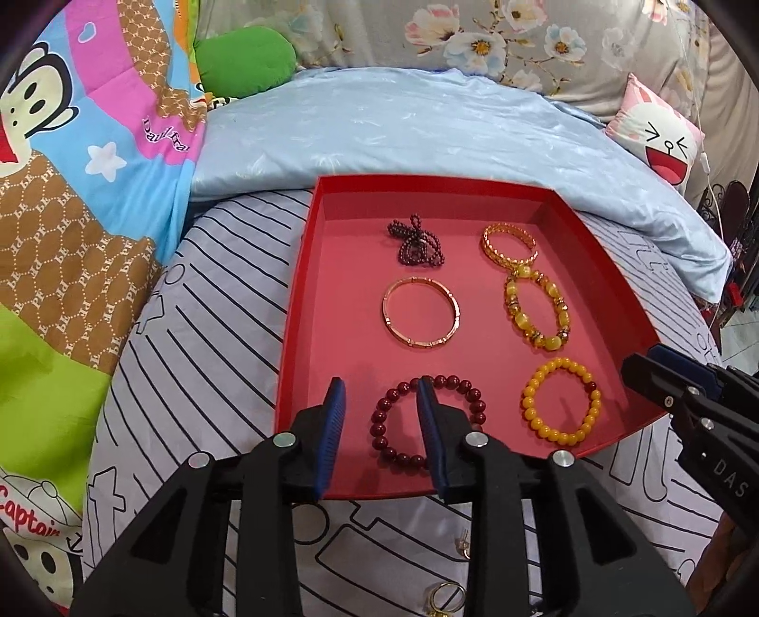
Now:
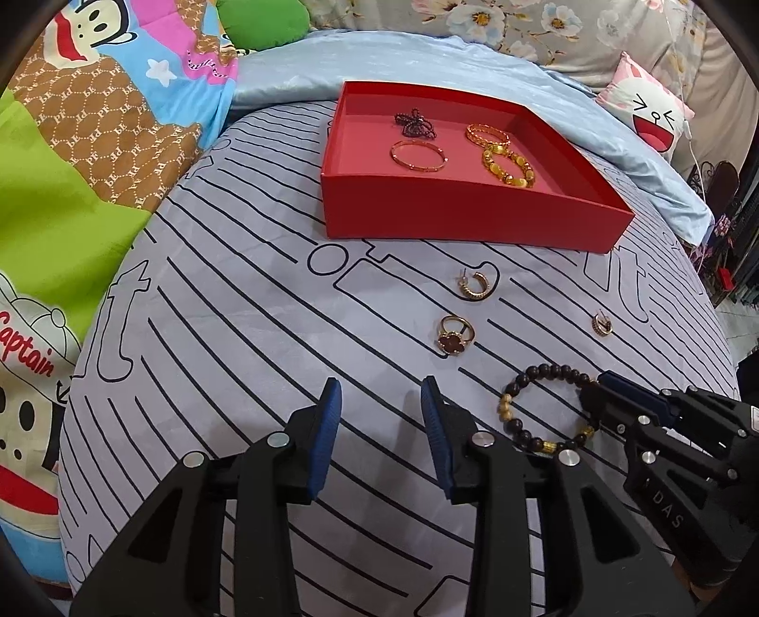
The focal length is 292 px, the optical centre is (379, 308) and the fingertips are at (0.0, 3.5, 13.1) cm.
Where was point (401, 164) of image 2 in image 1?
[396, 338]
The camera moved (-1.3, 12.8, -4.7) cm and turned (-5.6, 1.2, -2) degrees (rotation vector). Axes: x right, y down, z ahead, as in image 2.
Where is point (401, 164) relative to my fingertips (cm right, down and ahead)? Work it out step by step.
In image 1: (396, 338)
Lens distortion: too large to triangulate
Depth ≈ 23.8 cm
Right of the camera ≈ 1.9 cm
Down from the camera ≈ -12.8 cm
From the fingertips = (right, down, depth) − fingertips = (1.9, -12.8, 23.8) − (0.0, 3.5, 13.1) = (1.9, -16.3, 10.7) cm
Between the fingers? no
